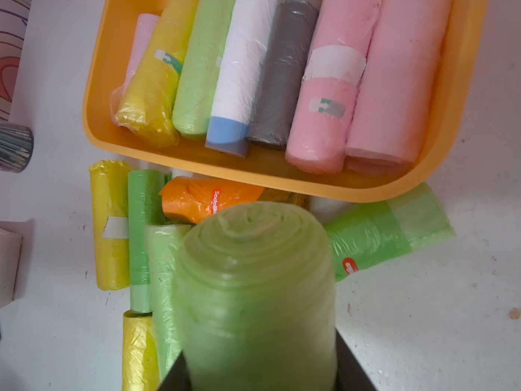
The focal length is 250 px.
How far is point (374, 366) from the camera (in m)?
0.208
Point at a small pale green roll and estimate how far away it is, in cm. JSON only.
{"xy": [206, 44], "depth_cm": 25.6}
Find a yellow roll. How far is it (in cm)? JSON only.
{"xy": [149, 97], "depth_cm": 25.5}
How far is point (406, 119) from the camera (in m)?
0.172
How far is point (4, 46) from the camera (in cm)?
53.4
